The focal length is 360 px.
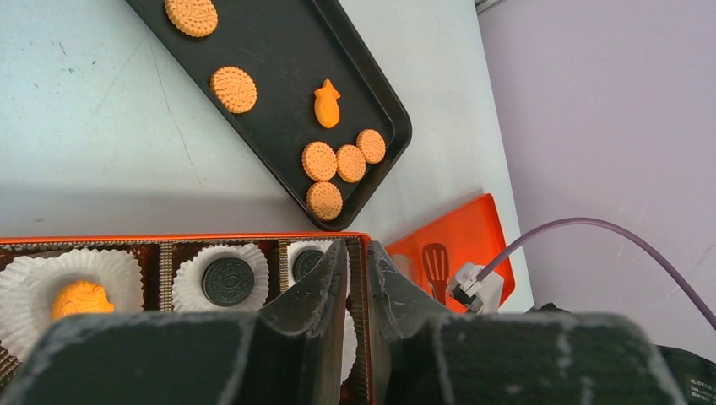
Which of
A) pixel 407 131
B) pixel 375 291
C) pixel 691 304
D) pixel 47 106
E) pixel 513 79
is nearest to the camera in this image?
pixel 375 291

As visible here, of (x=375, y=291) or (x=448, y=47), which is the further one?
(x=448, y=47)

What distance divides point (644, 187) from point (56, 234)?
2.813 feet

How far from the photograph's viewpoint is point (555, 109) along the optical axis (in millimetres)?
757

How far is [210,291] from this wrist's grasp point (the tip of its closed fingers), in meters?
0.232

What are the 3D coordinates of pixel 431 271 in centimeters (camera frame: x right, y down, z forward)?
(10.8, 10.2, 54.7)

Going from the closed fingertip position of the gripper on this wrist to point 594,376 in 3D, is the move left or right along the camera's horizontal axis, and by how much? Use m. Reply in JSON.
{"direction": "right", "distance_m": 0.021}

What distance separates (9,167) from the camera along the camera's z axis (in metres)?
0.260

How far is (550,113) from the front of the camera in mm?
765

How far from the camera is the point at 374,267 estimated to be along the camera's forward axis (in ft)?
0.363

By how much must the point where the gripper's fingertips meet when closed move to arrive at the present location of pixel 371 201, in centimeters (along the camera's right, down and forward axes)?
(1.7, -2.1, 34.8)

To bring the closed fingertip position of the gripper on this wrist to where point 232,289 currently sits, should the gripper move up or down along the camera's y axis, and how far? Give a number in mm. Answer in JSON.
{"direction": "down", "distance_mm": 63}

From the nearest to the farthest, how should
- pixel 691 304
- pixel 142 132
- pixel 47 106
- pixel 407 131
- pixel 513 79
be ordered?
1. pixel 47 106
2. pixel 142 132
3. pixel 407 131
4. pixel 691 304
5. pixel 513 79

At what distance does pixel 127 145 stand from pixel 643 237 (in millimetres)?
834

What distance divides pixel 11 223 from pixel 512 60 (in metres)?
0.869

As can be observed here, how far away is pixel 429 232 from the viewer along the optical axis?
57.2 cm

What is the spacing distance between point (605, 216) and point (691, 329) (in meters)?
0.239

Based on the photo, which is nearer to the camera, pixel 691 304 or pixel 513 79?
pixel 691 304

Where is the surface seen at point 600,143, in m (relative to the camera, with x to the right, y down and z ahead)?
(0.473, -0.119, 0.707)

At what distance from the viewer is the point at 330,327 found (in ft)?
0.249

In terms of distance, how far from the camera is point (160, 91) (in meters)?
0.335

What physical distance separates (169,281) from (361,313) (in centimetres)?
21.0

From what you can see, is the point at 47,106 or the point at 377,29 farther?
the point at 377,29

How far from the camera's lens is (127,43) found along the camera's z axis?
12.67 inches

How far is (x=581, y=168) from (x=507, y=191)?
0.492 ft

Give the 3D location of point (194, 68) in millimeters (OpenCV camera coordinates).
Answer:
(-164, -134, 358)

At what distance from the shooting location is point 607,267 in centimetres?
73.2
